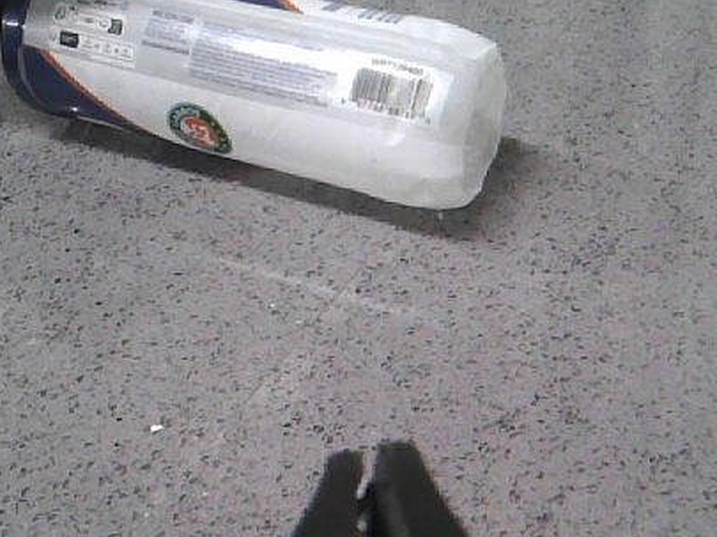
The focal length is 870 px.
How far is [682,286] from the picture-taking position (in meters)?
0.332

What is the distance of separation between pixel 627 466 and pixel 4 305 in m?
0.240

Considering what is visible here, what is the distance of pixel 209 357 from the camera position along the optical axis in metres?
0.321

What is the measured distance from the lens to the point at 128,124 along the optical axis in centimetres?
38.8

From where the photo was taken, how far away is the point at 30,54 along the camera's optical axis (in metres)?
0.384

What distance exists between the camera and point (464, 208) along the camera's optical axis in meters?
0.372

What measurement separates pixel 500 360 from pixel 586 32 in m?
0.232

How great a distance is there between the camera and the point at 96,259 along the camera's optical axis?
0.361 m

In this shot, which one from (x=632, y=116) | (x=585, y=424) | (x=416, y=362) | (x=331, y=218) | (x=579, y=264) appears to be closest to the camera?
(x=585, y=424)

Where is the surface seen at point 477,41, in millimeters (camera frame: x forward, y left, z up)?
(341, -46, 88)

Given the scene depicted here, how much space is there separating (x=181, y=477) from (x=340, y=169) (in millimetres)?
136

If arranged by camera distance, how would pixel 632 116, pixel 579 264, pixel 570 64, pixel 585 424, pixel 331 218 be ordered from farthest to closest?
1. pixel 570 64
2. pixel 632 116
3. pixel 331 218
4. pixel 579 264
5. pixel 585 424

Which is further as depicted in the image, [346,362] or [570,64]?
[570,64]

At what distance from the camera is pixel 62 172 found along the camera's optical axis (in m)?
0.403

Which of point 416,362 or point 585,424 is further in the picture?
point 416,362

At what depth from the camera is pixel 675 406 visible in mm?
293

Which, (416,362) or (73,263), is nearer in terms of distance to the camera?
(416,362)

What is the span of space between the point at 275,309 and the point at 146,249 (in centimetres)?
6.7

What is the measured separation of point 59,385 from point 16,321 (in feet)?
0.132

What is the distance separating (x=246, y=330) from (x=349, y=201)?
0.269 feet

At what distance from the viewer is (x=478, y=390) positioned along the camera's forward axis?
30.2 cm

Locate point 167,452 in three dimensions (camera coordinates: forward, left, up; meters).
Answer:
(0.292, 0.064, -0.061)

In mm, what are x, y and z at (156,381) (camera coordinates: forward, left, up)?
(314, 72, -41)
